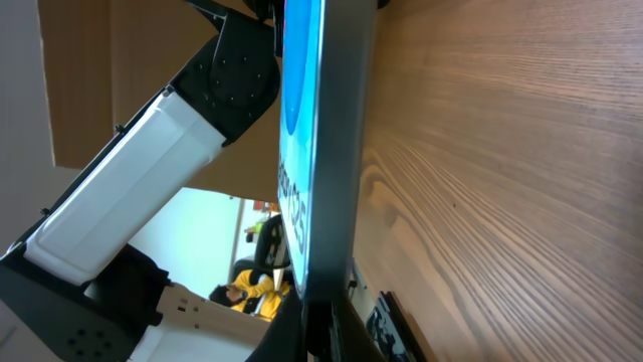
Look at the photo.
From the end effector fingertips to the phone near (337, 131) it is 0.064 meters.
